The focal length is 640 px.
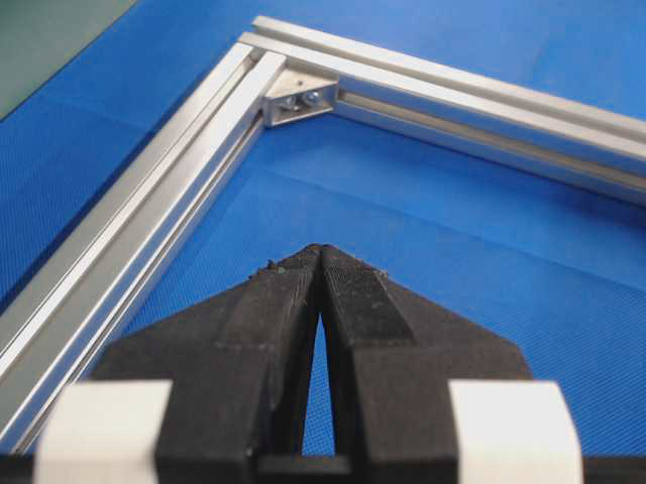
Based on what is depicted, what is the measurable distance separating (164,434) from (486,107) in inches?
11.29

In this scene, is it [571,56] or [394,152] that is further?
[571,56]

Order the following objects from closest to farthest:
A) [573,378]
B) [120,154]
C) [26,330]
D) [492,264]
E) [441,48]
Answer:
1. [26,330]
2. [573,378]
3. [492,264]
4. [120,154]
5. [441,48]

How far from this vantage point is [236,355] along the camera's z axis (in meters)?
0.076

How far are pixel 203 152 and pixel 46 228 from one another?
0.078 meters

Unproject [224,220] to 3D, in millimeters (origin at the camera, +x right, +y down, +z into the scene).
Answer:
(-40, -8, 296)

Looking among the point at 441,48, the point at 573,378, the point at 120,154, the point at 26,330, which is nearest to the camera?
the point at 26,330

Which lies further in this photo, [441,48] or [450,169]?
[441,48]

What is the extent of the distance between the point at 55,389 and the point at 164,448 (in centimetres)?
18.2

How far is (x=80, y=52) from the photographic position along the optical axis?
1.234 ft

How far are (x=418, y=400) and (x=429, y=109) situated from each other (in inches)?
10.99

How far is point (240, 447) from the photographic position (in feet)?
0.204

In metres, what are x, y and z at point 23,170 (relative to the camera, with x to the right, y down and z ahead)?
(-0.140, -0.032, 0.310)

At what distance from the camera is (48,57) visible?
0.366m

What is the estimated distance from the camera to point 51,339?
227mm

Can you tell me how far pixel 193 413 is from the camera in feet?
0.217

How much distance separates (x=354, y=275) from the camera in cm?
12.0

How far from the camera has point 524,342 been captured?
263 mm

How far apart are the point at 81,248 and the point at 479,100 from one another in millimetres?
202

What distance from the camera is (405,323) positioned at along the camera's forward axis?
88mm

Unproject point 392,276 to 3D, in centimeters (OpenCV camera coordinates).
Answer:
(3.5, 1.7, 28.1)

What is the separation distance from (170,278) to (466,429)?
22.2 cm
